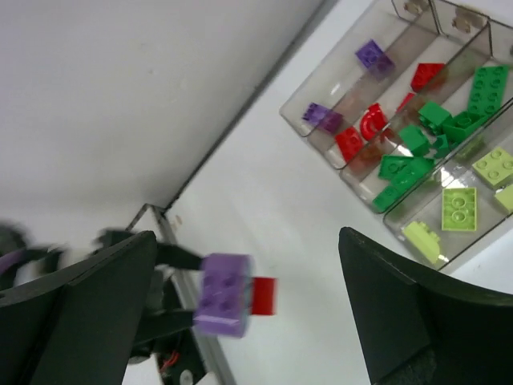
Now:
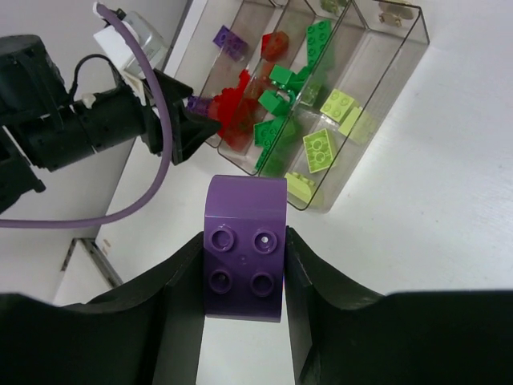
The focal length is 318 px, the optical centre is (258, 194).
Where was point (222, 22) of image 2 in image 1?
[371, 35]
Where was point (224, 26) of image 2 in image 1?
[372, 41]
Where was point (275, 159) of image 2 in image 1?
[403, 202]
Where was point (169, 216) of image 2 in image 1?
[253, 217]
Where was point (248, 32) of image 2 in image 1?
[400, 54]
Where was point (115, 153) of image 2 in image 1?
[208, 134]
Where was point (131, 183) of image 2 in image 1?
[220, 170]
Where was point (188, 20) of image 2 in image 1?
[326, 22]
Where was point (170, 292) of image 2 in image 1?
on the gripper
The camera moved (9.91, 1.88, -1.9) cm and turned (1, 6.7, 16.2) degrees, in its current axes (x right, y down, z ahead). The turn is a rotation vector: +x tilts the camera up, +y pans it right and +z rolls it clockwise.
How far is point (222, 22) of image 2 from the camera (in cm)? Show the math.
Same point in image 1: (371, 35)
Lens distortion: small
Without the rotation = (371, 35) rotated by (-1, -6.7, -16.2) degrees = (285, 27)
Parallax in x = 285 − 222 = 63 px
Pixels from centre = 285 − 258 = 27 px
Depth = (focal length × move right − pixels from centre × move ahead) / parallax = (318 × 9.91 − 27 × (-1.9)) / 63 = (3151.38 − (-51.3)) / 63 = 3202.68 / 63 = 50.8 cm
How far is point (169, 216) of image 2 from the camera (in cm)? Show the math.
Same point in image 1: (253, 217)
Lens distortion: small
Without the rotation = (253, 217) rotated by (-1, -6.7, -16.2) degrees = (224, 228)
Parallax in x = 224 − 169 = 55 px
Pixels from centre = 224 − 258 = -34 px
Depth = (focal length × move right − pixels from centre × move ahead) / parallax = (318 × 9.91 − (-34) × (-1.9)) / 55 = (3151.38 − 64.6) / 55 = 3086.78 / 55 = 56.1 cm
